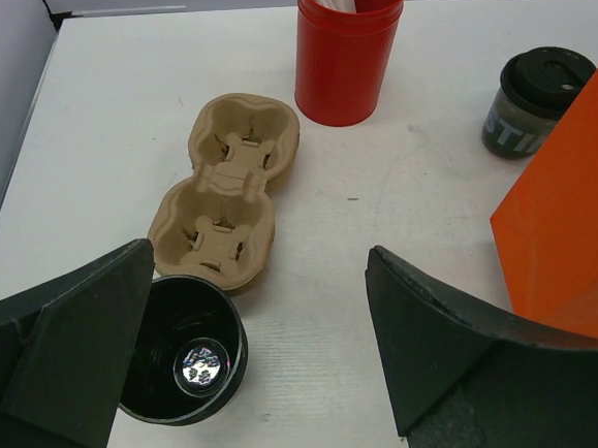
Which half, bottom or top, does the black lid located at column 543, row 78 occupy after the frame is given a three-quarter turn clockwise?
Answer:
Top.
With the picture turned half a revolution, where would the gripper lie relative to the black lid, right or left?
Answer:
Right.
